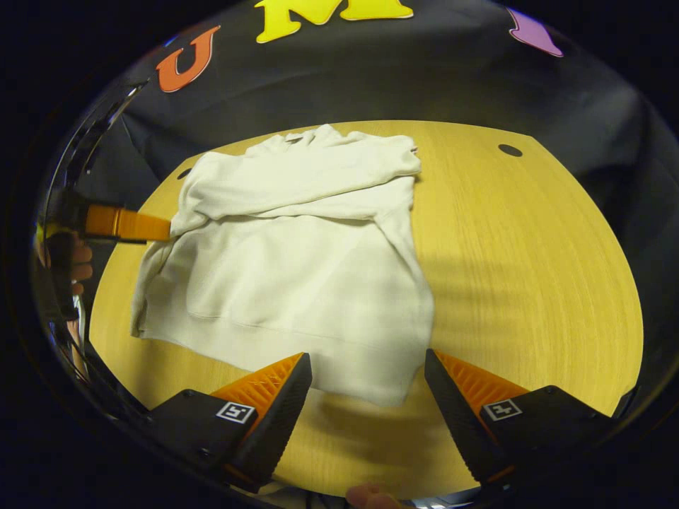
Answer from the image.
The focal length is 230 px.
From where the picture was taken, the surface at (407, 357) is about 6.3 inches away.
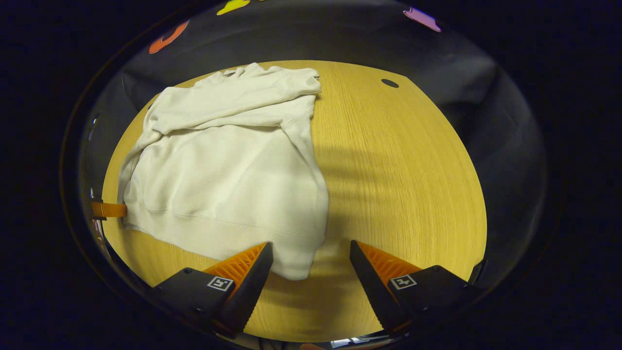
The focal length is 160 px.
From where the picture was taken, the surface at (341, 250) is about 5.8 inches away.
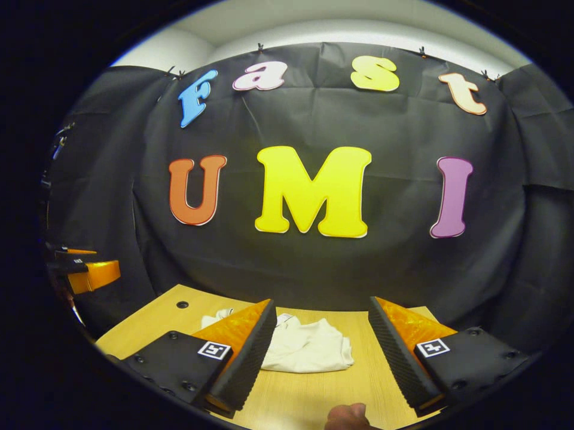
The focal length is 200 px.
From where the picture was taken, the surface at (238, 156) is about 26.6 inches away.
